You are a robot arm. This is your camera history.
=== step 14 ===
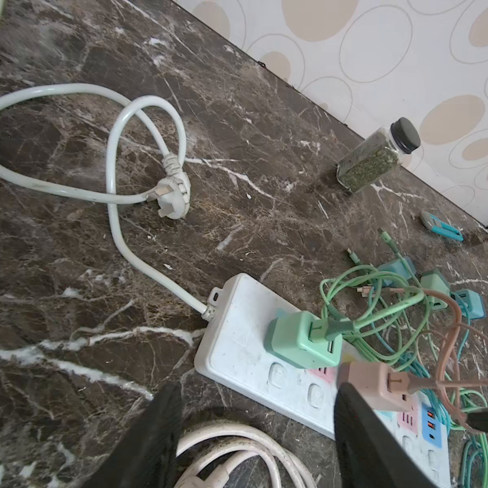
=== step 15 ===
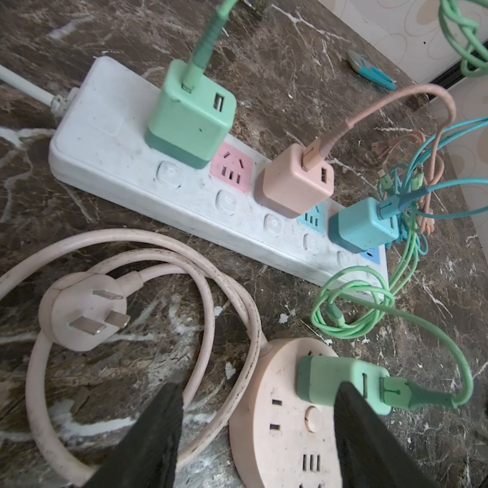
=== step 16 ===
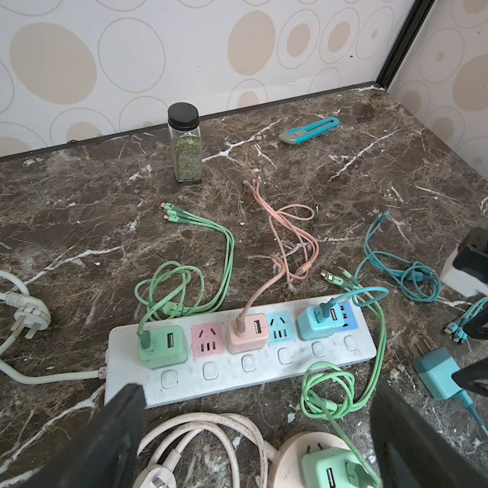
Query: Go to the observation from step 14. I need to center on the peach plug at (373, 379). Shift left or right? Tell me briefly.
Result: That's right.
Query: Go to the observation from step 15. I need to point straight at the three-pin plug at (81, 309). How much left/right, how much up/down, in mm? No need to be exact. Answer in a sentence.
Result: Move 83mm left and 2mm up to align with the three-pin plug at (81, 309).
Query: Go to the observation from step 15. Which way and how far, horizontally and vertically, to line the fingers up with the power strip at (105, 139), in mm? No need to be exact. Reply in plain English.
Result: 84mm left and 68mm up to line up with the power strip at (105, 139).
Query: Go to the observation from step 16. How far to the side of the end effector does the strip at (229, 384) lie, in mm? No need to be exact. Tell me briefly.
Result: That's 26mm left.
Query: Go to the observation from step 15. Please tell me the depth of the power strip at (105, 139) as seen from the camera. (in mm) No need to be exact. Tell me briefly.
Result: Roughly 157mm.
